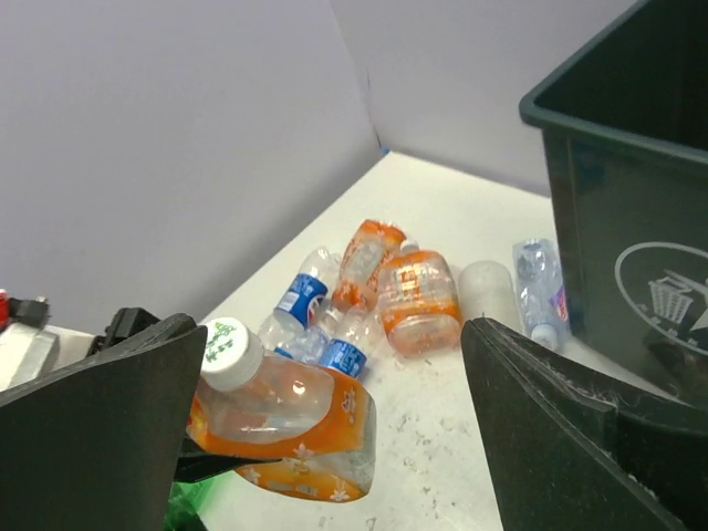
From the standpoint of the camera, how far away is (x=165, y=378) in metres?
0.118

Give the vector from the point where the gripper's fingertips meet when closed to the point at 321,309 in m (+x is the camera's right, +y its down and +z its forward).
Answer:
(-0.045, 0.052, 0.617)

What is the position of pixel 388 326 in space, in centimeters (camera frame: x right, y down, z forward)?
(4.5, 8.1, 63.8)

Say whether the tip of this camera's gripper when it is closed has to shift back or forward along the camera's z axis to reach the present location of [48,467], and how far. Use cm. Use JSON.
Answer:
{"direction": "back", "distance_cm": 7.9}

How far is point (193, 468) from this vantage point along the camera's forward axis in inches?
12.63

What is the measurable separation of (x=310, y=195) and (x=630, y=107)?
61.8cm

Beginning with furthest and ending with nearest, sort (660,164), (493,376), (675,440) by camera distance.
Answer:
(660,164)
(493,376)
(675,440)

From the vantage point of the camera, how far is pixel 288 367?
24.7 centimetres

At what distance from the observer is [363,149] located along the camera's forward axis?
1.031 meters

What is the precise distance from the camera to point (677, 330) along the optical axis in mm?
437

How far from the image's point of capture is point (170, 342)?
12.0 centimetres

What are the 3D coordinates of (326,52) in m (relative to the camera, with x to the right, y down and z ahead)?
(-0.050, -0.391, 0.877)

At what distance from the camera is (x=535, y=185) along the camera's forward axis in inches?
31.90

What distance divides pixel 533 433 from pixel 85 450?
8.4 cm

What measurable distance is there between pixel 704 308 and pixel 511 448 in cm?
37.6

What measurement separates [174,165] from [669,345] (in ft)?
2.312

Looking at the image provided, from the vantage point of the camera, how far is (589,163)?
1.246 feet

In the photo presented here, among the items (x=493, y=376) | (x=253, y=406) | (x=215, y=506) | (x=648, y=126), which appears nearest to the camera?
(x=493, y=376)

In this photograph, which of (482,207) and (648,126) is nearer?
(648,126)

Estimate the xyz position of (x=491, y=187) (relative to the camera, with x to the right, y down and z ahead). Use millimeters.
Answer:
(243, -138, 858)

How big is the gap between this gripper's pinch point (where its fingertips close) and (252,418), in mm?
118

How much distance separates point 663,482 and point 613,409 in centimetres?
1.8

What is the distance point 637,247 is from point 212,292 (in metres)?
0.715

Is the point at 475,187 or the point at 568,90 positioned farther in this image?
the point at 475,187

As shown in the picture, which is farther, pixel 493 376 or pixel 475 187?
pixel 475 187

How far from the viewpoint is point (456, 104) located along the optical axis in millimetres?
811

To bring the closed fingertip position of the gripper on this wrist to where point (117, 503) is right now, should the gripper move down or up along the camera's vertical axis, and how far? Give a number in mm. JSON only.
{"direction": "down", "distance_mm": 29}
